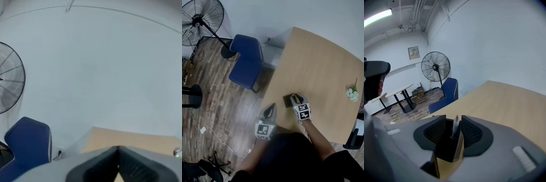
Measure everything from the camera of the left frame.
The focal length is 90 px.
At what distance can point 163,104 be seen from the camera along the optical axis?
0.778 m

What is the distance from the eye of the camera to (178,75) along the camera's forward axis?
29.86 inches

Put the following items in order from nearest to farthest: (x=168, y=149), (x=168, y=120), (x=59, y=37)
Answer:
(x=168, y=149) → (x=168, y=120) → (x=59, y=37)

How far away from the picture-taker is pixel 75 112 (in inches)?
36.55

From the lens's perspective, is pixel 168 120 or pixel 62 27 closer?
pixel 168 120

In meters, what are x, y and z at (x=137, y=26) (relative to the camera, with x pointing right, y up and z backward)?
(0.479, 0.751, -0.866)

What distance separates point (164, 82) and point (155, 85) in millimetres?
124

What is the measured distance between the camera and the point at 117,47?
0.889 meters

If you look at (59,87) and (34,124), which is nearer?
(34,124)

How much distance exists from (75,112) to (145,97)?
717mm

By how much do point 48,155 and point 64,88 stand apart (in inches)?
24.34

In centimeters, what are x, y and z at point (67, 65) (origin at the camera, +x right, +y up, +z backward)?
(-24.4, 25.9, -96.1)

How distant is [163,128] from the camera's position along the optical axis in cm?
76.4

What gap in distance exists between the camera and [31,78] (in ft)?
3.381

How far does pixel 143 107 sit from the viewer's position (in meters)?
0.816

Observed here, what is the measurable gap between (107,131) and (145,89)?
22.20 inches

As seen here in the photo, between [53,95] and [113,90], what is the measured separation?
0.619m

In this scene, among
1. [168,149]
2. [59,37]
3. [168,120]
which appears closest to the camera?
[168,149]

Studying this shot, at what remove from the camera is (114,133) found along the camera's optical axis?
0.768 meters

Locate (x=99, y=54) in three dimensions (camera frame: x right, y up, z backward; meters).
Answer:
(0.079, 0.362, -0.912)

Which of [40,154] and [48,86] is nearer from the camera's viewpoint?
[40,154]

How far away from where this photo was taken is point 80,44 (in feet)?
3.121

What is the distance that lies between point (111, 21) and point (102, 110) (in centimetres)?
97.6
